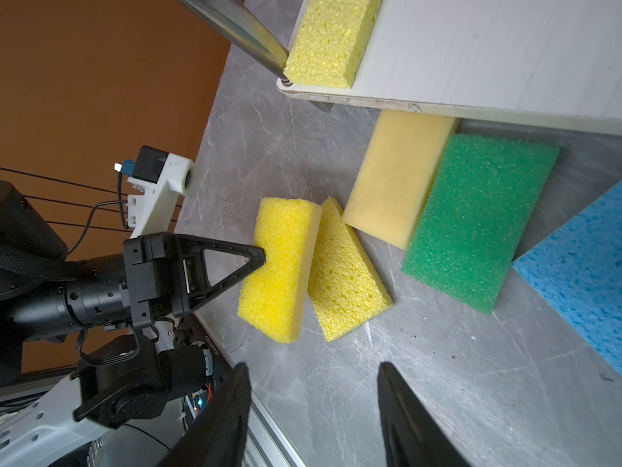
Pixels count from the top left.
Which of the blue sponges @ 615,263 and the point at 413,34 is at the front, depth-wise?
The blue sponges @ 615,263 is in front.
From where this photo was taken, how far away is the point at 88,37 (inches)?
16.2 in or so.
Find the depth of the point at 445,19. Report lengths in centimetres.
17.5 cm from the camera.
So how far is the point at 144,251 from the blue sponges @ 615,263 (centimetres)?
Estimated: 31.0 cm.
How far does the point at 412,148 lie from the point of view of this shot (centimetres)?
Its depth is about 23.0 cm.
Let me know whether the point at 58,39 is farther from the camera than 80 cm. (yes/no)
no
